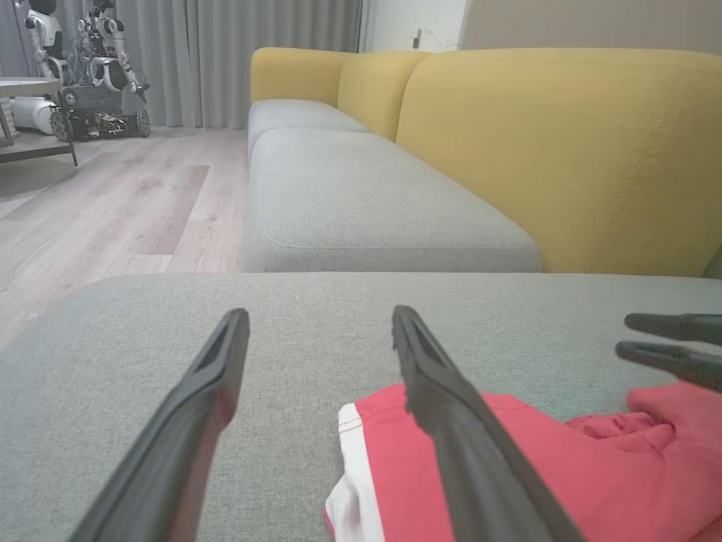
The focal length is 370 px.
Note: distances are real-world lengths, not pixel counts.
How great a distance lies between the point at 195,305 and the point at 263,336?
97 millimetres

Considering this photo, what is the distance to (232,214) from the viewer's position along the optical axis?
1.571m

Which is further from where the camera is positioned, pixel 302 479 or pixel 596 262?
pixel 596 262

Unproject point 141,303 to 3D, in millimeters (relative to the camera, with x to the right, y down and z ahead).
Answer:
(-235, 35, 367)

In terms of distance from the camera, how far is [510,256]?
71.5cm

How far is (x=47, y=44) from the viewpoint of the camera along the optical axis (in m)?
2.473

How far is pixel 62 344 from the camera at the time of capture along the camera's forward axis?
11.89 inches

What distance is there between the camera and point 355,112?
220.0 centimetres

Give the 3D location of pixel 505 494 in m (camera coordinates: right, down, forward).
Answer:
(0.022, 0.034, 0.057)

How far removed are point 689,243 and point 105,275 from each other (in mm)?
1414

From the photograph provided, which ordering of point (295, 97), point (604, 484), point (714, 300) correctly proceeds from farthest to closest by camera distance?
point (295, 97) > point (714, 300) > point (604, 484)

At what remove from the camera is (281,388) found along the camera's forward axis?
0.279m

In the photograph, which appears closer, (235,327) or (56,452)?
(235,327)

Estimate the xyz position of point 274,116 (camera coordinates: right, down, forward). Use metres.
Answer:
(-0.436, -0.782, 1.844)

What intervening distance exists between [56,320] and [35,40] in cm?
343.9

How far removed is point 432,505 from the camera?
18.5cm

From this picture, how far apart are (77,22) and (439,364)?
12.898ft

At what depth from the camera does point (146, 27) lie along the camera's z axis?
289.4cm

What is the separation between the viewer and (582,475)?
201 mm

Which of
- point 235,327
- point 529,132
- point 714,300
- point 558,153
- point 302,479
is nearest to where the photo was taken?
point 235,327

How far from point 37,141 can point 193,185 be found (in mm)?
1609

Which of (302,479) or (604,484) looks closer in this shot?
(604,484)

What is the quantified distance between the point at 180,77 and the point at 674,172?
11.861 ft
